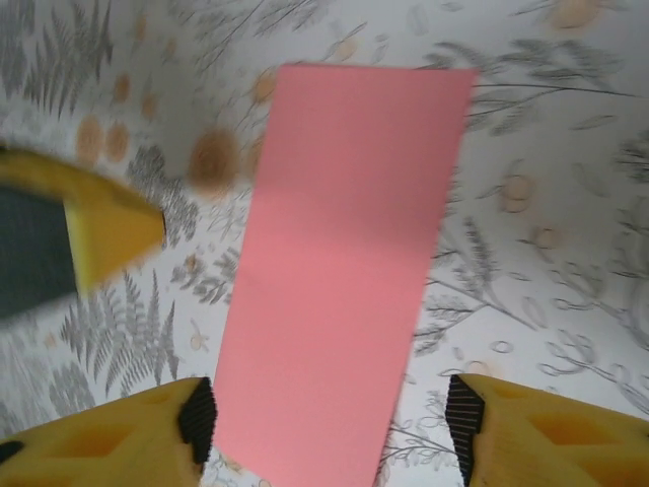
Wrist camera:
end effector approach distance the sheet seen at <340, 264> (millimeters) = 90
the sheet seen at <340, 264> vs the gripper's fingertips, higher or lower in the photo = higher
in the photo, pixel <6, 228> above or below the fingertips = above
